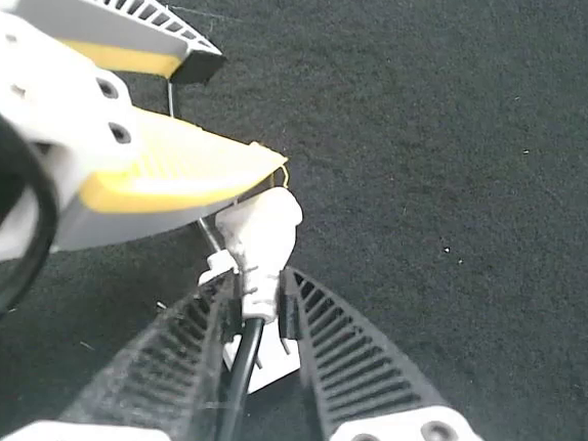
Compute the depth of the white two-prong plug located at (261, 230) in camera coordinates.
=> 12.4 cm
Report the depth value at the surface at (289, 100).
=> 23.8 cm
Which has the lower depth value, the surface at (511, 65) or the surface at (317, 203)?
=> the surface at (317, 203)
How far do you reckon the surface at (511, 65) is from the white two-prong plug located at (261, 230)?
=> 23.6 cm
